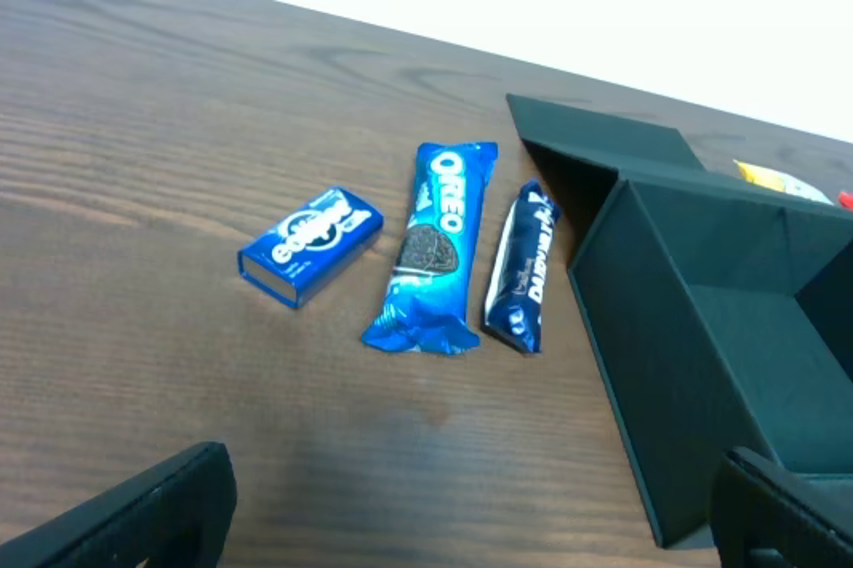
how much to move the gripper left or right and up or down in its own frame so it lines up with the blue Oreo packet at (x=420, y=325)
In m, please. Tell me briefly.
Shift 0.023 m left and 0.056 m down.
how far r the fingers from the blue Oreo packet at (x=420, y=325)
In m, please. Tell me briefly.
I estimate 0.162 m.
